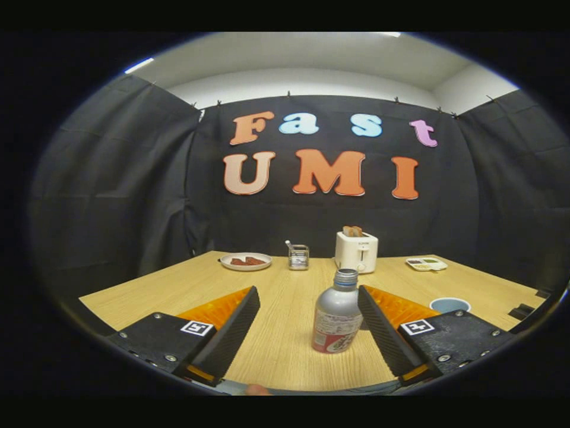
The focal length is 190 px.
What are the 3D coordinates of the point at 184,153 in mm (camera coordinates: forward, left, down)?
(987, 593, -407)

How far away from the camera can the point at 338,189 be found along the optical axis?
841mm

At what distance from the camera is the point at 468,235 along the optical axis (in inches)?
27.34

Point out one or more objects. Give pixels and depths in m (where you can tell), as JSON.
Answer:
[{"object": "wooden table", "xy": [281, 351], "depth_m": 0.238}, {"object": "white toaster", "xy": [356, 251], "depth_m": 0.590}, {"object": "small tray", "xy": [426, 263], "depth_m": 0.611}, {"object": "bottle", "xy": [337, 318], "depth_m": 0.204}, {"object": "small glass holder", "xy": [298, 256]}, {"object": "cup", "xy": [449, 305]}]

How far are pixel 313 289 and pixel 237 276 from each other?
283mm

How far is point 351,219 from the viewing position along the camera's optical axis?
2.733ft

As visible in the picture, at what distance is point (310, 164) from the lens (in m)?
0.862

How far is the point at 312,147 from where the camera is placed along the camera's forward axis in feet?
2.824

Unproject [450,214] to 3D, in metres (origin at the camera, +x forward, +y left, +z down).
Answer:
(0.733, -0.842, -0.010)

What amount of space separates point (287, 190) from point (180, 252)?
0.691m

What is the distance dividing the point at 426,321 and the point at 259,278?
61.5cm

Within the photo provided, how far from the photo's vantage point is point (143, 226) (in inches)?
30.34

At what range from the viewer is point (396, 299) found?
0.100 metres

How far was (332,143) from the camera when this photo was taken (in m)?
0.843

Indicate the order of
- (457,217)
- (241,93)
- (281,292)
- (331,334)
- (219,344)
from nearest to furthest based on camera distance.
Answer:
1. (219,344)
2. (331,334)
3. (281,292)
4. (457,217)
5. (241,93)

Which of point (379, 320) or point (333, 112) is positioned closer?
point (379, 320)

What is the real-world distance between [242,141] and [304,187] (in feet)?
1.400

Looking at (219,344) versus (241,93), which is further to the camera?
(241,93)
